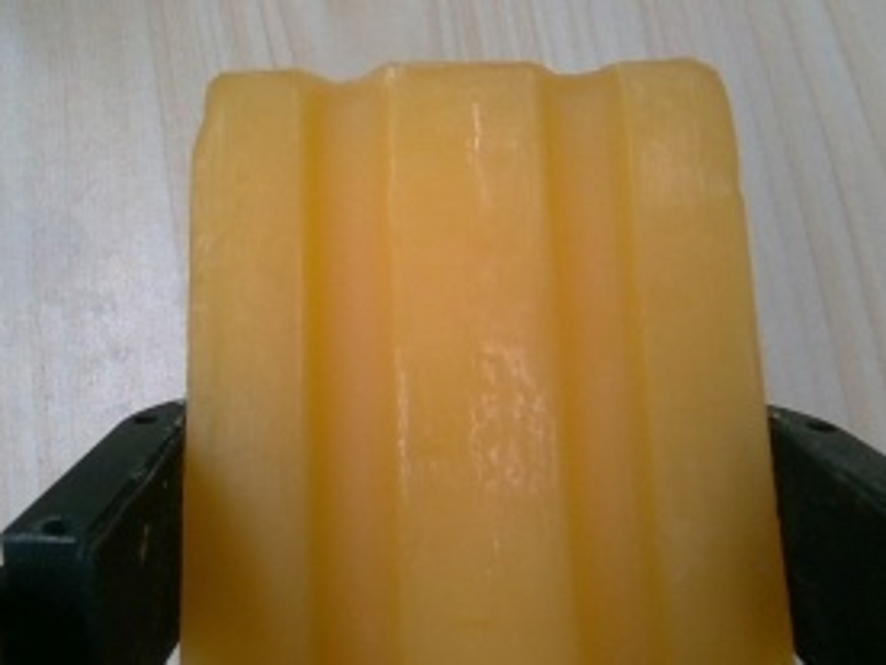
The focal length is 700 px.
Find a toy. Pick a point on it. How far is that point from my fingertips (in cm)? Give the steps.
Where the fingertips would meet: at (455, 425), depth ≈ 11.2 cm
Toy: at (476, 435), depth ≈ 7.7 cm
Ahead = object depth - fingertip depth = 7.7 - 11.2 = -3.5 cm
Right of the fingertips ≈ 0.0 cm
Down from the fingertips ≈ -0.1 cm
Distance = sqrt(ahead^2 + right^2 + down^2) = sqrt((-3.5)^2 + 0.0^2 + (-0.1)^2) = 3.5 cm
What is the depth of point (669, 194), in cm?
8.2
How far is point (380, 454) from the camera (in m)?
0.077
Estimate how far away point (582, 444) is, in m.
0.078
